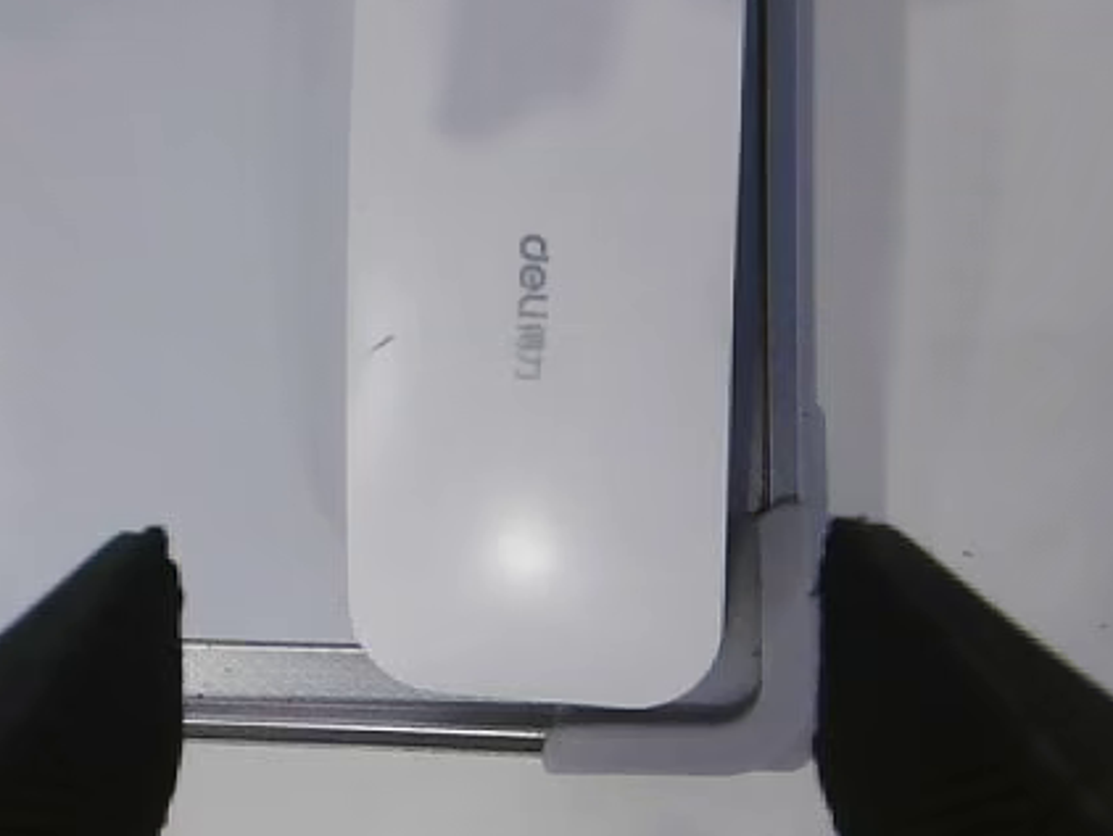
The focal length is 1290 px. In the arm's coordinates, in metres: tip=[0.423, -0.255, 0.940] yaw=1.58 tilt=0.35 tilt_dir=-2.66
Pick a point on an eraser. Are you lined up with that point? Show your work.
Eraser: at (544, 296)
Spot straight below the gripper: (570, 437)
Gap right in the picture: about -0.004 m
Gap up in the picture: about 0.022 m
Picture right, in the arm's axes = (cos(yaw), sin(yaw)) = (cos(1.58), sin(1.58)) = (-0.009, 1.000)
Picture up, in the arm's axes = (-sin(yaw), cos(yaw)) = (-1.000, -0.009)
Move = gap right * picture right + gap up * picture up = -0.004 * (-0.009, 1.000) + 0.022 * (-1.000, -0.009) = (-0.022, -0.004) m
New position = tip + move = (0.423, -0.255) + (-0.022, -0.004) = (0.401, -0.259) m
Distance to move = sqrt((-0.022)^2 + (-0.004)^2) = 0.022 m
Lined up (within 0.02 m)? 0.022 >= 0.02, so no
